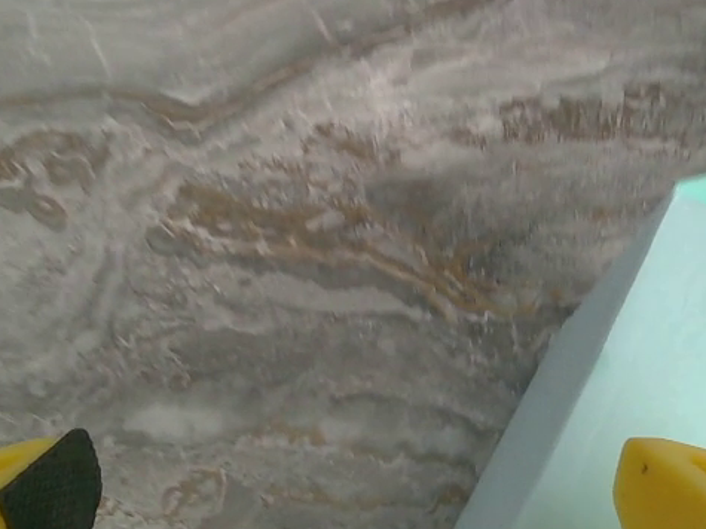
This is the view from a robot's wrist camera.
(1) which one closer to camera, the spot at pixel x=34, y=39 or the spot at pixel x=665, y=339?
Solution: the spot at pixel x=665, y=339
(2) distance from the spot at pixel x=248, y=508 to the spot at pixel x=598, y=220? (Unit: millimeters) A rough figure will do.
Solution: 188 mm
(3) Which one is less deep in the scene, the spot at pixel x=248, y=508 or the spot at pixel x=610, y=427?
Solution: the spot at pixel x=610, y=427
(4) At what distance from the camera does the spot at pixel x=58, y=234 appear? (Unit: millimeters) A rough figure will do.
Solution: 227 mm
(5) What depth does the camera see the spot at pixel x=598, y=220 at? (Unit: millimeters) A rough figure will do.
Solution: 261 mm
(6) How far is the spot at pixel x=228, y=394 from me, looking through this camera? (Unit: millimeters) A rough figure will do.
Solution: 209 mm
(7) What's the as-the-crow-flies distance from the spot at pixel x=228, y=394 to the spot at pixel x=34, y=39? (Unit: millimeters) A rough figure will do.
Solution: 194 mm
